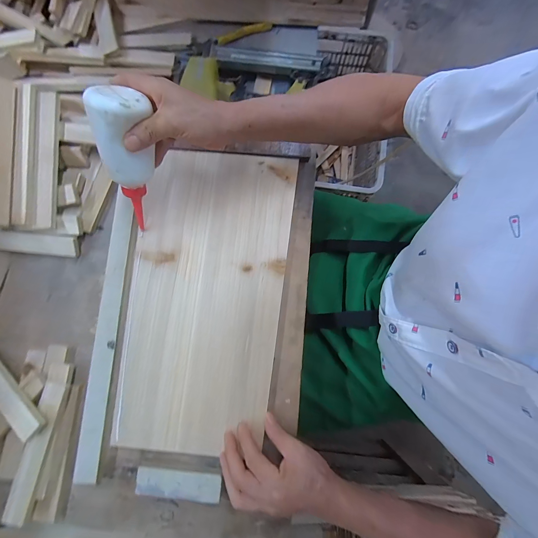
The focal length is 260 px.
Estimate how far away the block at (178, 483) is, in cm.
33.0
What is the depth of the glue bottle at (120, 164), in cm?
32.6
